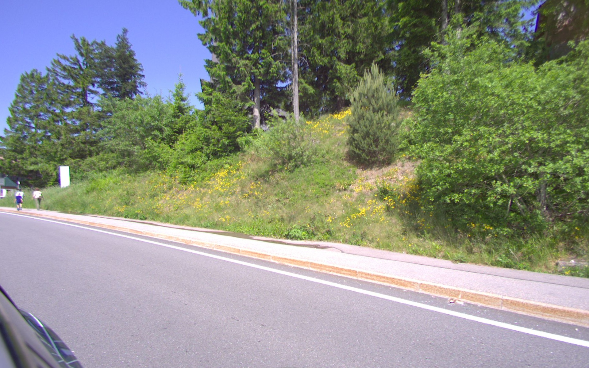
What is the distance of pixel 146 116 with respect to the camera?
843 inches

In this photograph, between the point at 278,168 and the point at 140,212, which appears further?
the point at 140,212

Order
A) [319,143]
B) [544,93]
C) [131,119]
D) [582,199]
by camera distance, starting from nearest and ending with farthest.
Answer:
[544,93] < [582,199] < [319,143] < [131,119]

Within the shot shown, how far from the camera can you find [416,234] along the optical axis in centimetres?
781

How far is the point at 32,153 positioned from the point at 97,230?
4242cm

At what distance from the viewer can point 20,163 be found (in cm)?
4306

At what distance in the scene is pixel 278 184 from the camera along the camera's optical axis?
13025 mm

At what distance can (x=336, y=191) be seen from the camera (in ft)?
37.3

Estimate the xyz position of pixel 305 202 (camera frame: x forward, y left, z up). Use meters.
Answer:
(10.99, -0.55, -0.70)

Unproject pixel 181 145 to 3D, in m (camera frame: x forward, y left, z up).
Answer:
(18.71, 6.62, 2.20)

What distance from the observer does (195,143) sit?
18644mm

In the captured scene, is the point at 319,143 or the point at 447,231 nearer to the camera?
the point at 447,231

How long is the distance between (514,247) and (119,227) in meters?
12.4

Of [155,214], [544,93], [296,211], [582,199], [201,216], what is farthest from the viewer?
[155,214]

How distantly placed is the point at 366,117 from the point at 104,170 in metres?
22.8

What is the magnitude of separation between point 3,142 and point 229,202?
159 feet

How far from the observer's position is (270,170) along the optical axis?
554 inches

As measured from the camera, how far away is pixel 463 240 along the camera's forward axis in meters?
7.19

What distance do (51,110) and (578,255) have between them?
59.3 metres

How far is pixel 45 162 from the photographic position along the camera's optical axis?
4192 cm

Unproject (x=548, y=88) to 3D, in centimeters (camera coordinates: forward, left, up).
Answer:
(625, -529, 188)

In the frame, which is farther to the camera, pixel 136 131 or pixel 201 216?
pixel 136 131

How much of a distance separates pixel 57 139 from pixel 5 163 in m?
8.60
